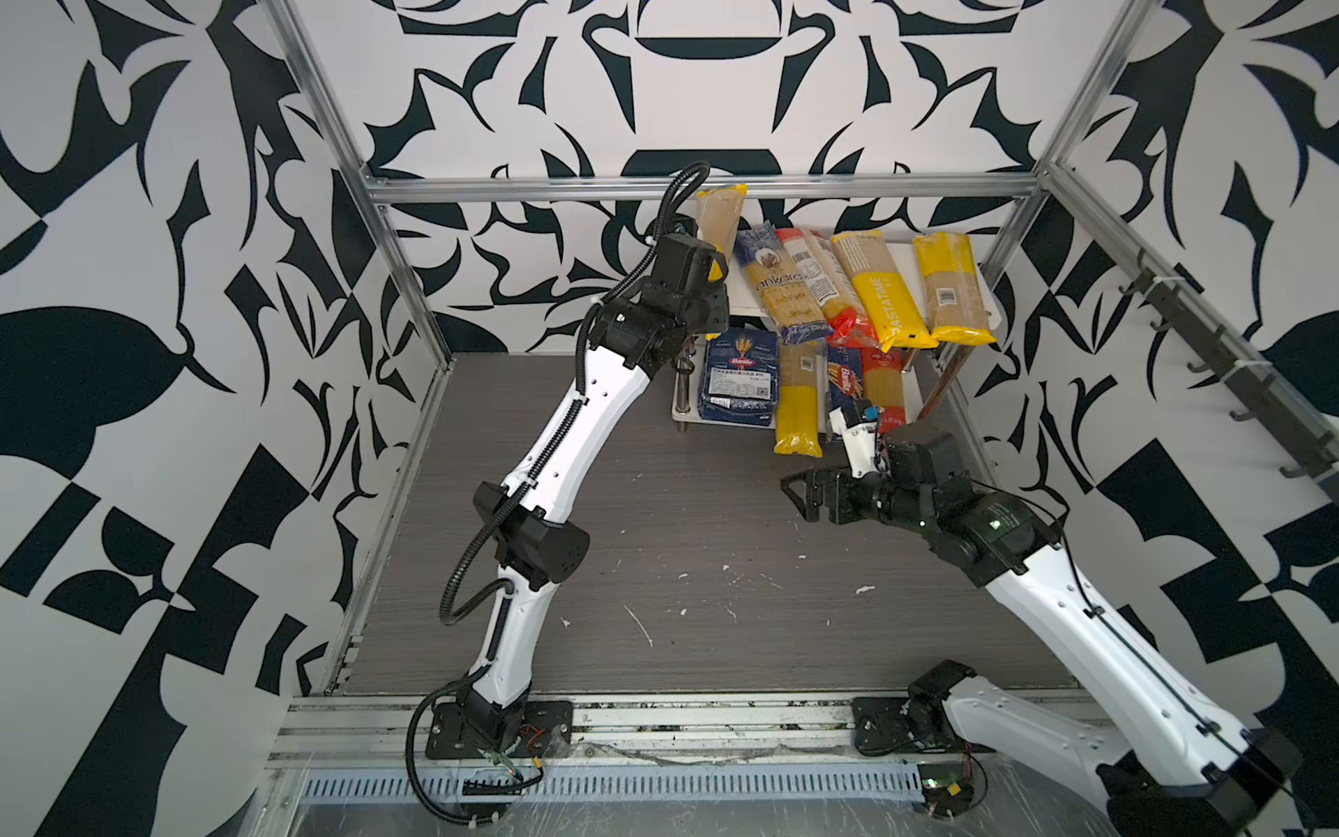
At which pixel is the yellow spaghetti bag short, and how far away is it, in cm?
(955, 310), 77.1 cm
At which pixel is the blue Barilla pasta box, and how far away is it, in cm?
(739, 381), 101.7 cm
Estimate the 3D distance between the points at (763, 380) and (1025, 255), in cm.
55.2
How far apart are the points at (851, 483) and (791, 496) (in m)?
0.082
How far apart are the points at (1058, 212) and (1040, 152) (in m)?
0.133
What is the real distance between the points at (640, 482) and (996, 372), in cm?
77.6
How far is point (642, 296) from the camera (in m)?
0.591
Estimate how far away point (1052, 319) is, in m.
0.940
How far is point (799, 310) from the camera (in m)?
0.769
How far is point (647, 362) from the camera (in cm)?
56.2
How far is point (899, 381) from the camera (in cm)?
107.6
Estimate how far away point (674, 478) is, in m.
1.032
